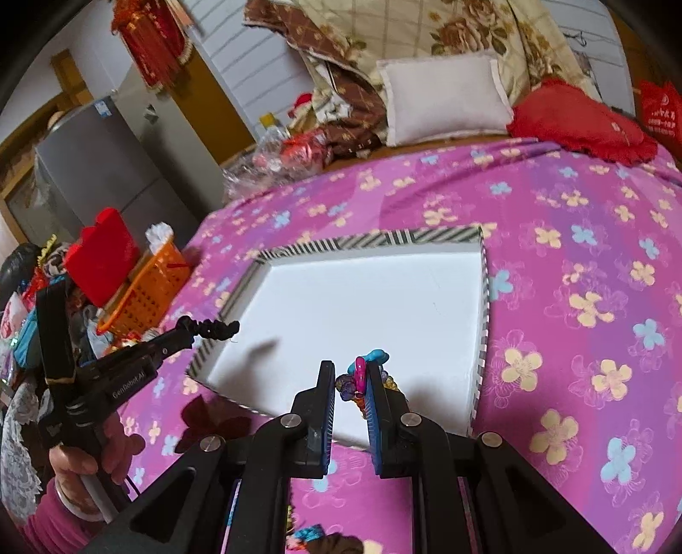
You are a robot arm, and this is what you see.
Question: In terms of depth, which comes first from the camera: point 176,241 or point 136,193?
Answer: Should be point 136,193.

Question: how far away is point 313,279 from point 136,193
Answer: I'd say 51.8 in.

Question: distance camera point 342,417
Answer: Its depth is about 8.4 in.

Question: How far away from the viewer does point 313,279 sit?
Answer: The depth is 13.9 in.

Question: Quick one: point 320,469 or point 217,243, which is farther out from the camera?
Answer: Point 217,243 is farther.

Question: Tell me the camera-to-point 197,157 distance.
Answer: 48.5 in, roughly.

